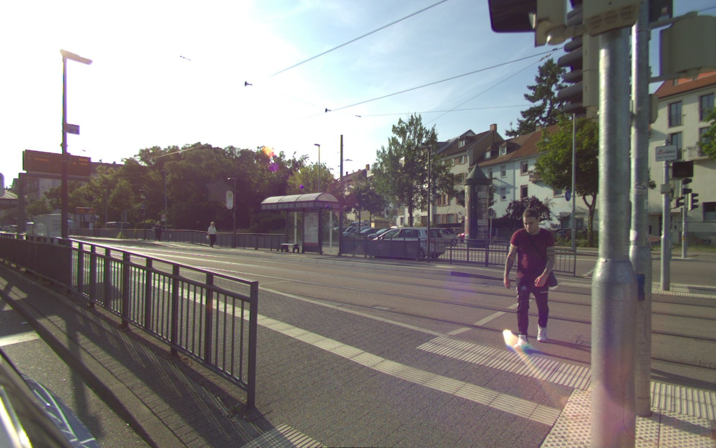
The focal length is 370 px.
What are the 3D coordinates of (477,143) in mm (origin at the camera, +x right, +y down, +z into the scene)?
(18667, -11523, 55556)

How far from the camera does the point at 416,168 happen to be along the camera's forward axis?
52317mm

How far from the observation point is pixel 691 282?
10796mm

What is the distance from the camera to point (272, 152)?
231ft

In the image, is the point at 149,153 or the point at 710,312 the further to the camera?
the point at 149,153

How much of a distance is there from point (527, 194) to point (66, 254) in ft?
156

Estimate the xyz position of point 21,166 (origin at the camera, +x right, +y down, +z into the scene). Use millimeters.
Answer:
(-9784, -1618, 11014)

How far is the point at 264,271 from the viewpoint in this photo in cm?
1234

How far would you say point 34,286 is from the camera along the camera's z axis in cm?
757

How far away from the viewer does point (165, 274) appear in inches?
349

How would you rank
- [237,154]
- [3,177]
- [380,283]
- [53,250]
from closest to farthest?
[53,250] < [380,283] < [3,177] < [237,154]

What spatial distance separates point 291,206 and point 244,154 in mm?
29339

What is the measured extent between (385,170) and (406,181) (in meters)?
3.19

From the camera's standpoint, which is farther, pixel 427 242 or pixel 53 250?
pixel 427 242

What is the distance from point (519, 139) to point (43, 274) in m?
54.1

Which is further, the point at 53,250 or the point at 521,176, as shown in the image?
the point at 521,176

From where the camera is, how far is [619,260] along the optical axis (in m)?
1.53

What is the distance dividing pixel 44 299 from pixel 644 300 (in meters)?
11.4

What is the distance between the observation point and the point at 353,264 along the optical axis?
13957 mm

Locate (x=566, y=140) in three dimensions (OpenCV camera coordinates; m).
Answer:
(15.91, -5.94, 27.66)

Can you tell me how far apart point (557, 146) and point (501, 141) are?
28.4 m

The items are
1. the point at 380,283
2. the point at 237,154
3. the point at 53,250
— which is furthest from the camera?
the point at 237,154

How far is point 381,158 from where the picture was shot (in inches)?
1972
